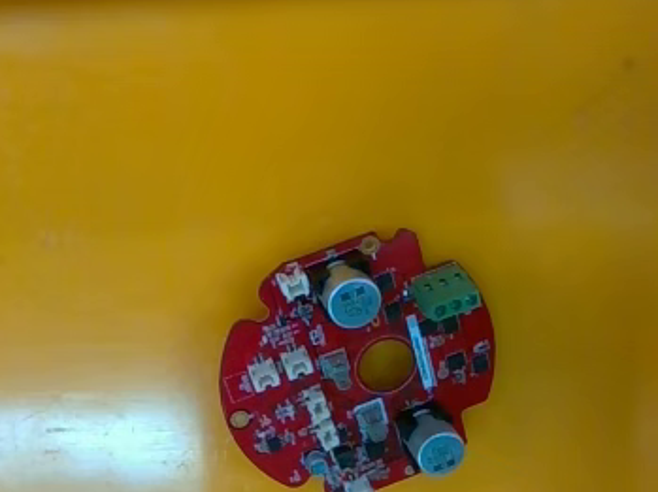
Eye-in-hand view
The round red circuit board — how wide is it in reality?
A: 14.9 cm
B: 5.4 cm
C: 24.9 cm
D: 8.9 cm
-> D
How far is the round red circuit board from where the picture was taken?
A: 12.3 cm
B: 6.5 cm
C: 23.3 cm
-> C
